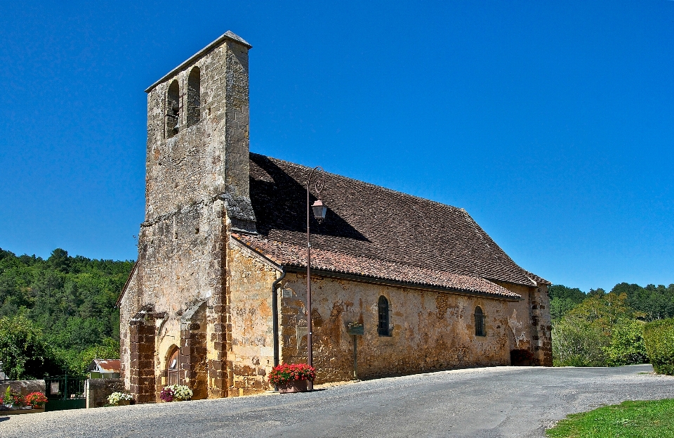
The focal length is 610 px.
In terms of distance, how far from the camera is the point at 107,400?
64.5 feet

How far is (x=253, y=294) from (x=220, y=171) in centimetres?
429

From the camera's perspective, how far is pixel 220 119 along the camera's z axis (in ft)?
64.7

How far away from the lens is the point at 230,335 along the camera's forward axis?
18.2 m

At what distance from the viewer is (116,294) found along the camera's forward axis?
208 feet

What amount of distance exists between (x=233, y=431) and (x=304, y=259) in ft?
27.9

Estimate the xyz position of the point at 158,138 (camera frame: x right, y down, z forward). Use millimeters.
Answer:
(-6672, -3015, 22672)

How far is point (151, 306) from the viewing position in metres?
21.7

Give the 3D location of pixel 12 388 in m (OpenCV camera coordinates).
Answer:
(-7.58, 3.96, 14.20)

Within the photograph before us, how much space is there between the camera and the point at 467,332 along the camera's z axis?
2320 cm

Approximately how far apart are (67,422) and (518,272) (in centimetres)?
2221

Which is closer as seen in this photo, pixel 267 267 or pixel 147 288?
pixel 267 267

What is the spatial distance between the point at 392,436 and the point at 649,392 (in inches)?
277

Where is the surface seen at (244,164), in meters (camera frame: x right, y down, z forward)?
(-3.01, -1.76, 19.81)

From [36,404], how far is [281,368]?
576 centimetres

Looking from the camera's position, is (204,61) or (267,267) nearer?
(267,267)

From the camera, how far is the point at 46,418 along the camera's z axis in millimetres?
11508

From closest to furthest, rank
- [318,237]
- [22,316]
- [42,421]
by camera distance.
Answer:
[42,421]
[318,237]
[22,316]

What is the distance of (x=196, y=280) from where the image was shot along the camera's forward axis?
1966cm

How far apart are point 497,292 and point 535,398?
1232 centimetres

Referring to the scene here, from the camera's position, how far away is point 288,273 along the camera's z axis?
16984 millimetres

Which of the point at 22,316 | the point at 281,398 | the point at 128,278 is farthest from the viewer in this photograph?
the point at 22,316

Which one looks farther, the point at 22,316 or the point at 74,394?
the point at 22,316
